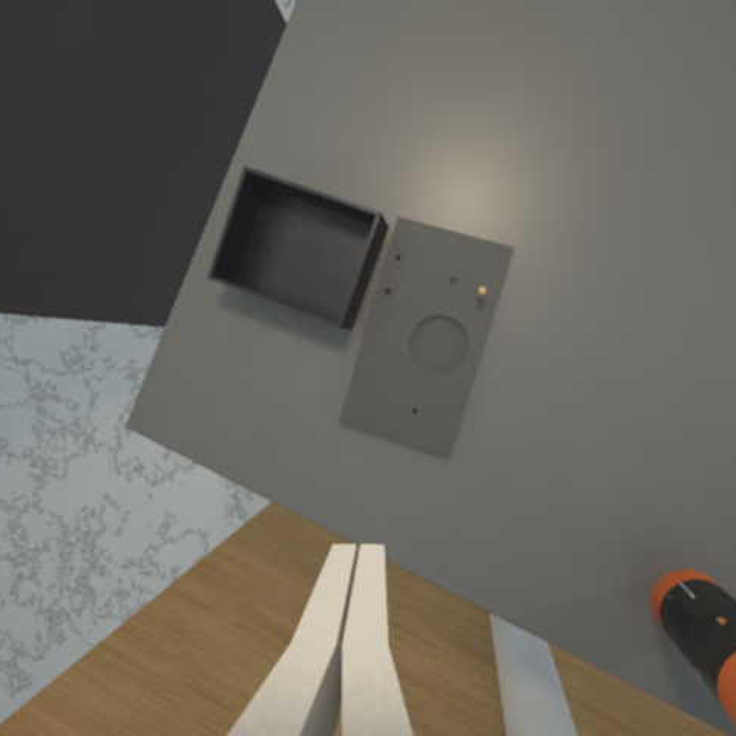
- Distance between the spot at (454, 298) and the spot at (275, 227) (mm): 160 millimeters
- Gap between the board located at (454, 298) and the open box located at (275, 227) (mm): 6 millimeters
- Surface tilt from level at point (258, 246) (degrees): 0°
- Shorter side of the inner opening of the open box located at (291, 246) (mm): 83 millimeters
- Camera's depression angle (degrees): 79°
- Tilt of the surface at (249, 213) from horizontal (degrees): 89°
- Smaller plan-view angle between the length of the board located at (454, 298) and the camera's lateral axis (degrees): 74°
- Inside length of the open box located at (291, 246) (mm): 105 millimeters
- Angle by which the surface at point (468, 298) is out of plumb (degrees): 90°
